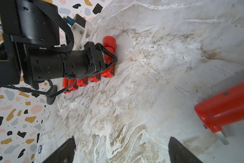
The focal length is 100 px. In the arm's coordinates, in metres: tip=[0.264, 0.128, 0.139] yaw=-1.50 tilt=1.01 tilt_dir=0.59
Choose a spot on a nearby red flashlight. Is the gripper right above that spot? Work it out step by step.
Nearby red flashlight: at (228, 104)
Going straight down, the gripper lands at: (162, 136)
Offset right in the picture ≈ 0.095 m
Offset up in the picture ≈ 0.039 m
Picture right, in the arm's axes = (cos(yaw), sin(yaw)) = (cos(-1.50), sin(-1.50)) = (0.071, -0.997)
Picture up, in the arm's axes = (-sin(yaw), cos(yaw)) = (0.997, 0.071)
Move = offset right · picture right + offset up · picture up = 0.095 · (0.071, -0.997) + 0.039 · (0.997, 0.071) = (0.046, -0.092) m
Goal = tip + move = (0.264, 0.128) + (0.046, -0.092) = (0.310, 0.036) m
Length of the move = √(0.046² + (-0.092)²) = 0.103 m
Lined up (within 0.02 m)? 0.103 ≥ 0.02, so no
